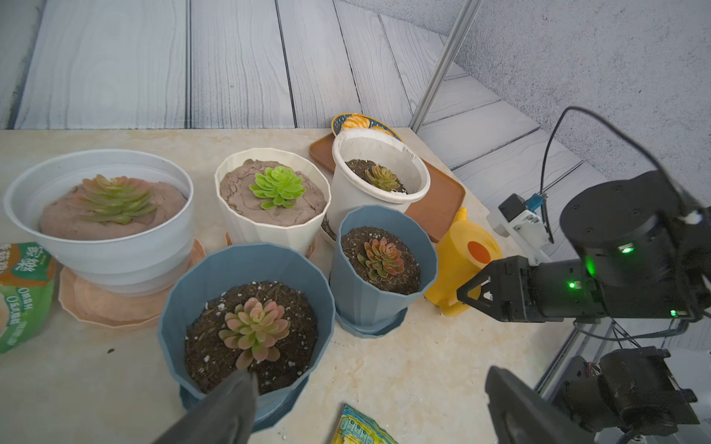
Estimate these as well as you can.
Q: checking depth order, the spot at column 343, row 248 or the spot at column 650, row 175 nearer the camera? Reply in plain English.
A: In this photo, of the spot at column 343, row 248 and the spot at column 650, row 175, the one closer to the camera is the spot at column 650, row 175.
Q: farther from camera: the yellow watering can near column 462, row 253 or the spot at column 593, row 137? Reply in plain English.
A: Of the yellow watering can near column 462, row 253 and the spot at column 593, row 137, the one sitting further away is the spot at column 593, row 137.
Q: Which is nearer to the camera, would you say: the spot at column 596, row 62 or the spot at column 389, row 254? Reply in plain English.
A: Between the spot at column 596, row 62 and the spot at column 389, row 254, the one more in the foreground is the spot at column 389, row 254.
Q: Depth of the spot at column 480, row 179 from the viewer? Reply in plain English.
A: The range from the camera to the spot at column 480, row 179 is 762 millimetres.
Q: Find the distance between the spot at column 298, row 48 and the camera. Reply in plain English.
A: The distance from the camera to the spot at column 298, row 48 is 528 millimetres.
Q: Kindly provide the distance between the spot at column 650, row 175 and the spot at column 298, row 48. Reply in plain English.
A: As the crow flies, the spot at column 650, row 175 to the spot at column 298, row 48 is 593 millimetres.
Q: Determine the distance from the yellow watering can near column 462, row 253 to the spot at column 480, row 179. Reply in plain English.
A: A straight line from the yellow watering can near column 462, row 253 to the spot at column 480, row 179 would be 488 millimetres long.
